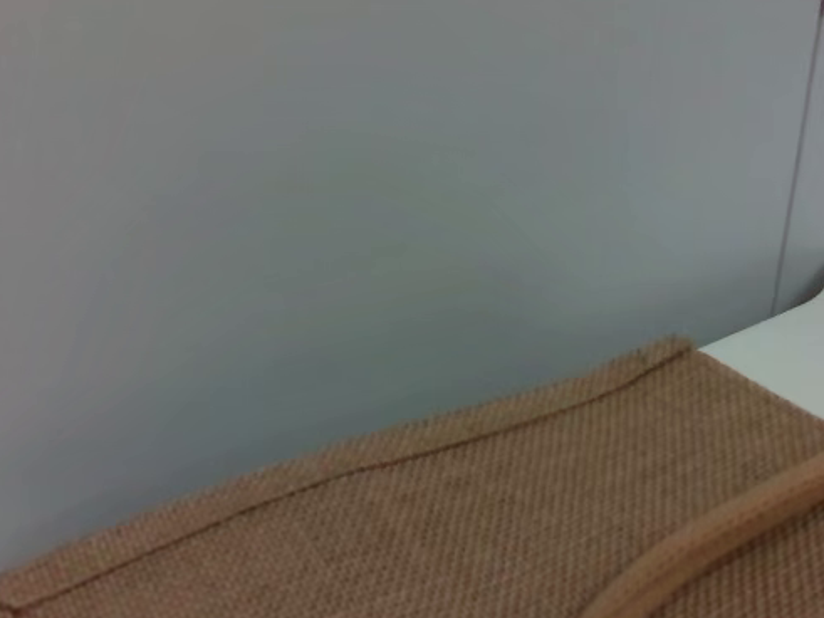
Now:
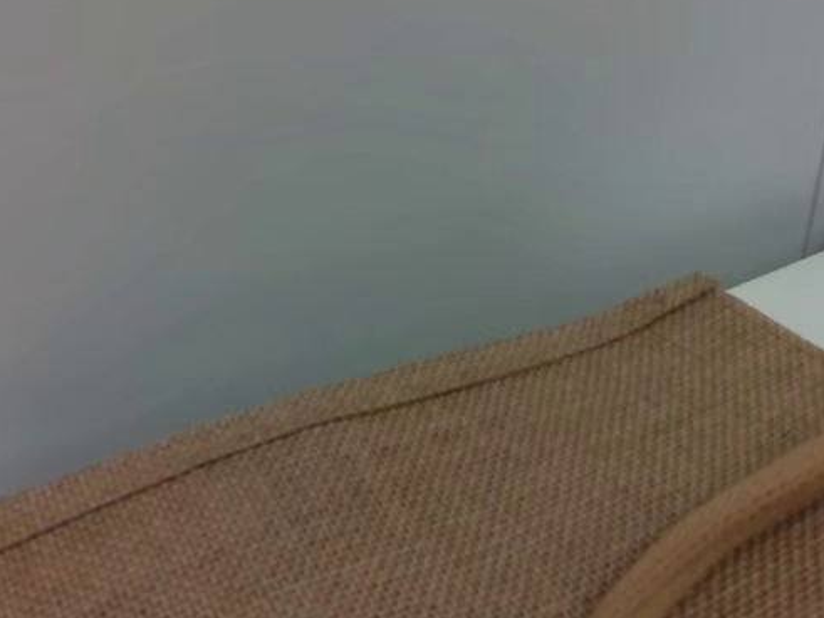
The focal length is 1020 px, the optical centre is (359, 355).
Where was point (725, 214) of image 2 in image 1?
[698, 279]
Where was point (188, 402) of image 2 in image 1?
[224, 456]
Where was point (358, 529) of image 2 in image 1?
[385, 567]
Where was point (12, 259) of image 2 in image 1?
[77, 331]
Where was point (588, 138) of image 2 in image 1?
[574, 215]
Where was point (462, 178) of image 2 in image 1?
[465, 253]
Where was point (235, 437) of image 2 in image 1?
[271, 486]
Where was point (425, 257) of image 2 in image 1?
[433, 323]
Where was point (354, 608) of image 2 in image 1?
out of view
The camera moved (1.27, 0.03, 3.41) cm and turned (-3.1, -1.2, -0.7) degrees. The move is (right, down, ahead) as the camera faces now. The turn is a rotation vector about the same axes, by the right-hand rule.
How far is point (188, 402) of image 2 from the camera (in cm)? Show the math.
Match in image 1: (224, 456)
Lens distortion: small
Corrected for the turn = (224, 456) rotated by (3.1, 1.2, 0.7) degrees = (245, 399)
Shift in x = 245 - 188 = 57 px
Pixels from centre = 245 - 359 = -114 px
Depth = (focal length * move right - pixels from centre * move ahead) / shift = (1020 * 1.27 - (-114) * 3.41) / 57 = (1295.4 - (-388.74)) / 57 = 1684.14 / 57 = 29.5 cm
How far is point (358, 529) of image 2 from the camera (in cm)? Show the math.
Match in image 1: (385, 567)
Lens distortion: small
Corrected for the turn = (385, 567) rotated by (3.1, 1.2, 0.7) degrees = (404, 511)
Shift in x = 404 - 358 = 46 px
Pixels from centre = 404 - 359 = 45 px
Depth = (focal length * move right - pixels from centre * move ahead) / shift = (1020 * 1.27 - 45 * 3.41) / 46 = (1295.4 - 153.45) / 46 = 1141.95 / 46 = 24.8 cm
